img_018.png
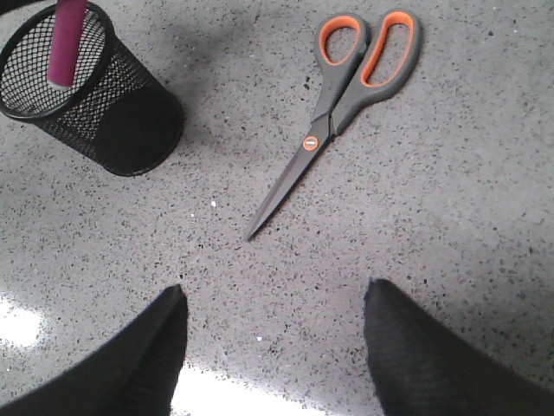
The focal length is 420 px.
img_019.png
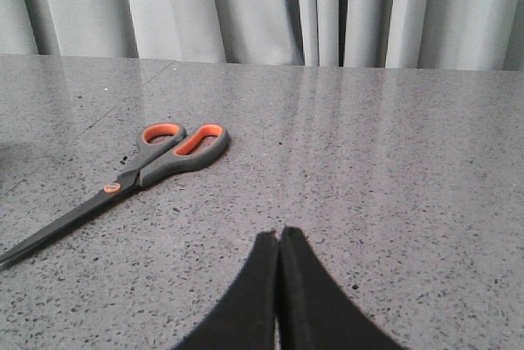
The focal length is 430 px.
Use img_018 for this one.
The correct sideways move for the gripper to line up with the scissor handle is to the right.
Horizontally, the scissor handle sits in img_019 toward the left.
